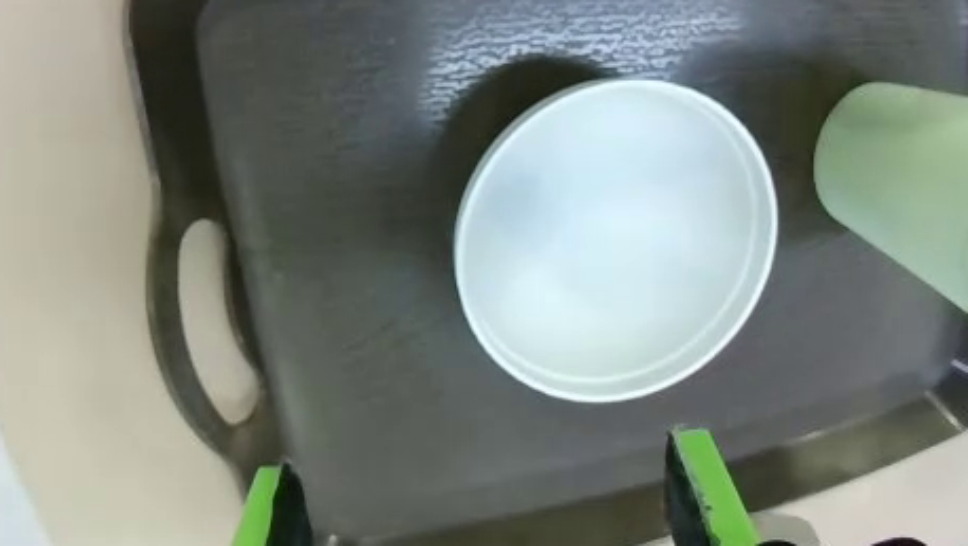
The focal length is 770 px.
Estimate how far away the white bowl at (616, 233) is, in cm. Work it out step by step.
Actual size ~ 12.8 cm
Edges: (615, 81), (615, 401)
Apparent size = 401 - 81 = 320 px
Depth = focal length * actual size / apparent size = 770 * 12.8 / 320 = 30.8 cm
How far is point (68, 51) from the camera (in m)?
0.247
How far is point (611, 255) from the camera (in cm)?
30.0
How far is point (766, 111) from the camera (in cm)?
31.7
